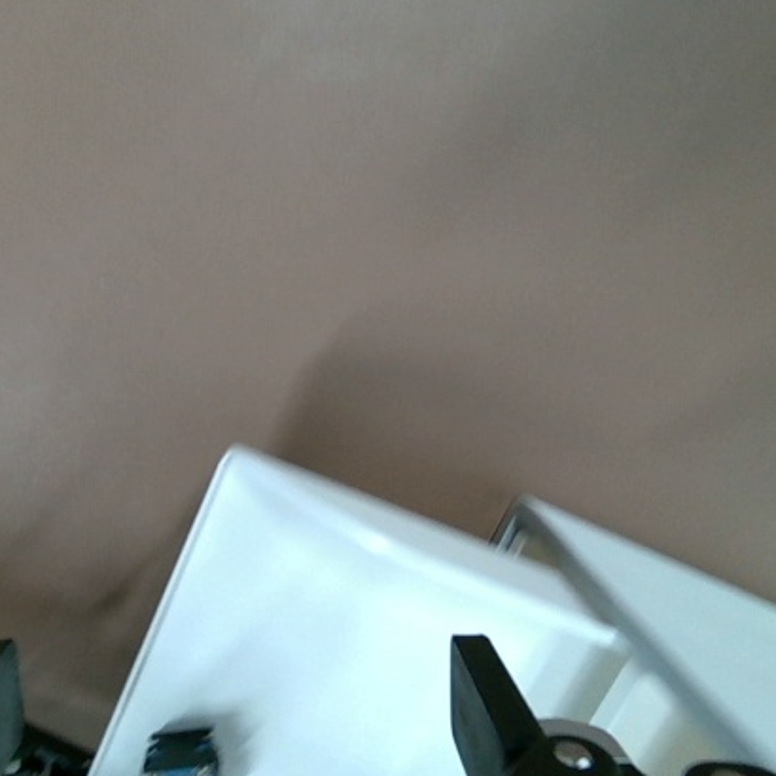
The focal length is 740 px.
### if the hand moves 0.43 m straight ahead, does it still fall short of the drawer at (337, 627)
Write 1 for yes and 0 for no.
0

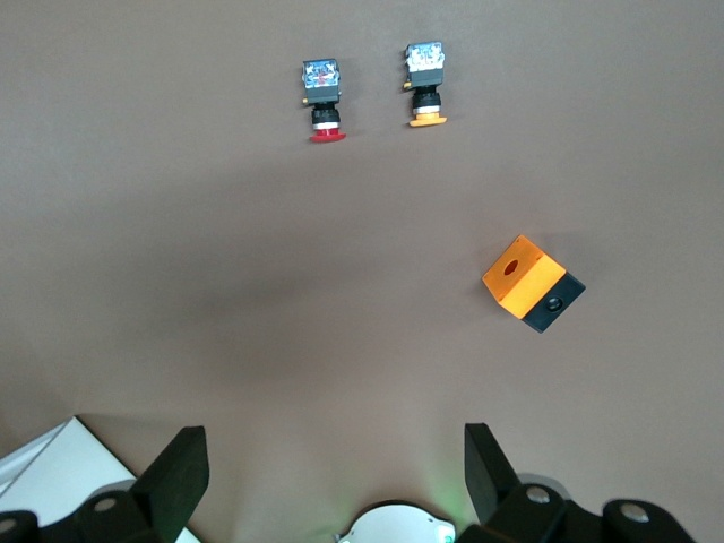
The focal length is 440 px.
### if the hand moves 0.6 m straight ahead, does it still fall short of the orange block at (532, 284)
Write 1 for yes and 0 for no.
0

